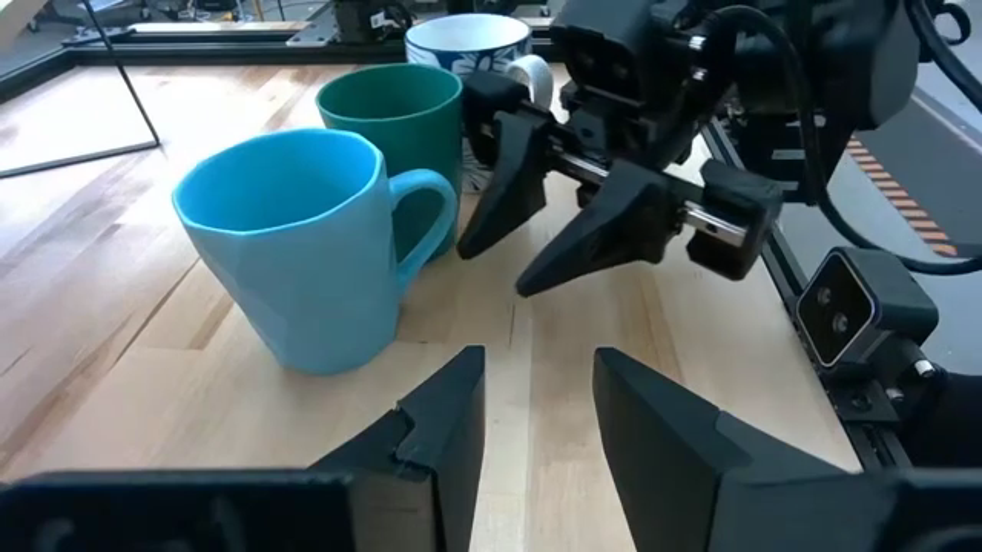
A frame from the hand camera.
**If the light blue mug at column 284, row 204 stays put and the flowered mug at column 465, row 43 is nudged so they touch, which way is the flowered mug at column 465, row 43 nudged, right or left, as the camera sees it?**
left

**After a horizontal flip of the image, would the light blue mug at column 284, row 204 sit on the right side of the flowered mug at column 465, row 43?**
yes

